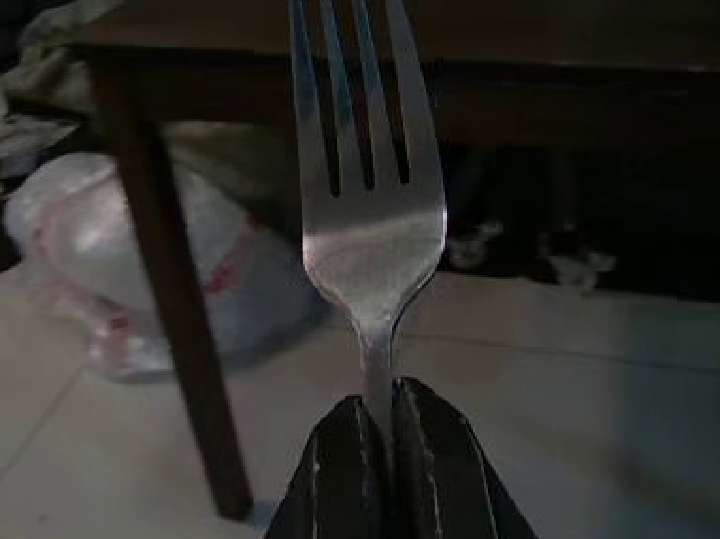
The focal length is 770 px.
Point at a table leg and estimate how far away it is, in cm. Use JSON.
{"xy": [136, 144], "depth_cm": 67.7}
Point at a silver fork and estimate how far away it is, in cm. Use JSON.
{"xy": [372, 238], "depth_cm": 12.0}
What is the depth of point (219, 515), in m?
1.053
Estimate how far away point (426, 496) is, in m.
0.080
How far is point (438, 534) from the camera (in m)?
0.076
